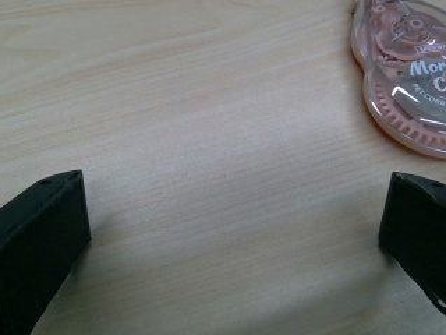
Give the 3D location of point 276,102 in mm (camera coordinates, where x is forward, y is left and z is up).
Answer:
(124, -22, 26)

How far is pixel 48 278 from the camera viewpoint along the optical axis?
68 millimetres

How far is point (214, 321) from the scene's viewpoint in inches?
3.58

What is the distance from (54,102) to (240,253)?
95 mm

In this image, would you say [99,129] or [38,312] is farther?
[99,129]

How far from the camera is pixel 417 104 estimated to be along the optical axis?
11.1 centimetres

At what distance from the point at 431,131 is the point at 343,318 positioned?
0.07m

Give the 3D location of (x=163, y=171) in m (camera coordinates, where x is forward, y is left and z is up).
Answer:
(0.110, 0.022, -0.001)

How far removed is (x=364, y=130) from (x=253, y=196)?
0.171ft

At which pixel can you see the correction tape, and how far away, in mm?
(431, 81), 111 mm

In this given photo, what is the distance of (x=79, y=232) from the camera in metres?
0.08

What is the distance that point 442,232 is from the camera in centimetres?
7.1

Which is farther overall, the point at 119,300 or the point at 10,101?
the point at 10,101

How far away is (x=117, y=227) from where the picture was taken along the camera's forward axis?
3.97 inches

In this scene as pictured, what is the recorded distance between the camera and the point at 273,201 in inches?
4.19

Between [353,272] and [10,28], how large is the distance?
0.18m

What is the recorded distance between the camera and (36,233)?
2.49 inches
